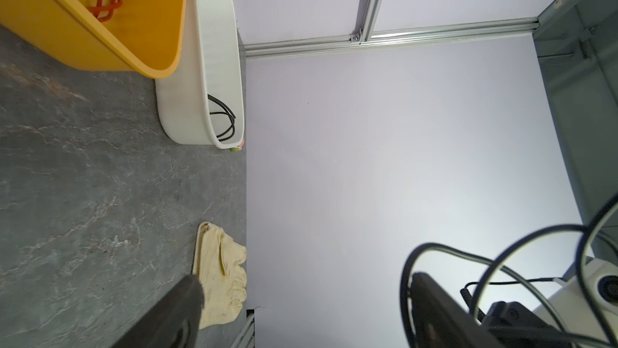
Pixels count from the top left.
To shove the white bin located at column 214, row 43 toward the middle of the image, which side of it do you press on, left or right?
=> left
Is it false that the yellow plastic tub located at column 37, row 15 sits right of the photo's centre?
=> yes
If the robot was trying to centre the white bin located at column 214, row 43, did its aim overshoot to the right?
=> yes
